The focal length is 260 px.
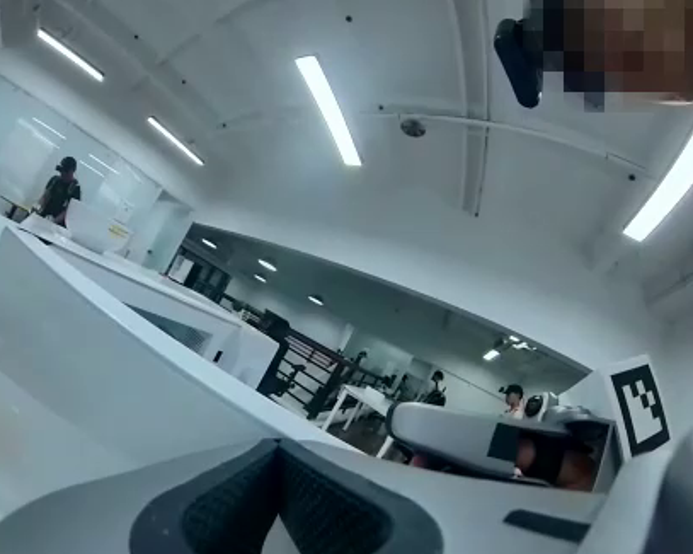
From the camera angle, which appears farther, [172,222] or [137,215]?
[172,222]

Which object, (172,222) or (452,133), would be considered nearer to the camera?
(452,133)

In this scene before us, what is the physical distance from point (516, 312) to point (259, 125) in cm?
450.2

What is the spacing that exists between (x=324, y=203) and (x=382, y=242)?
1.19m

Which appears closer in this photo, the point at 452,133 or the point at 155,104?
the point at 452,133

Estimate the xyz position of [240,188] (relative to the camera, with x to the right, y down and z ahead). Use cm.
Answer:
(-207.1, -188.3, 492.6)

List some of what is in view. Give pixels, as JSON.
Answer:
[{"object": "door", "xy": [125, 377]}]

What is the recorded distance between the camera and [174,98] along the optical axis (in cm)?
337.5

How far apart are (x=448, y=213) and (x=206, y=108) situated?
4.38 m

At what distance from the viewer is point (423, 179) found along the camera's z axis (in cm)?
363.5

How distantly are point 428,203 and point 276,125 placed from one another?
100.12 inches

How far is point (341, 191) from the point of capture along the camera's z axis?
13.596 feet

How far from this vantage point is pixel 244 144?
174.28 inches

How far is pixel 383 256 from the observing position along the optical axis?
359.4 centimetres

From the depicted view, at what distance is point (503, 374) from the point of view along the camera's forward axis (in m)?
5.09

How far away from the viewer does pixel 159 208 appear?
448.3 cm

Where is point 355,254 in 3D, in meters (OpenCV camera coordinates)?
(0.122, -0.312, 3.709)

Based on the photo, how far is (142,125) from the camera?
3733 mm
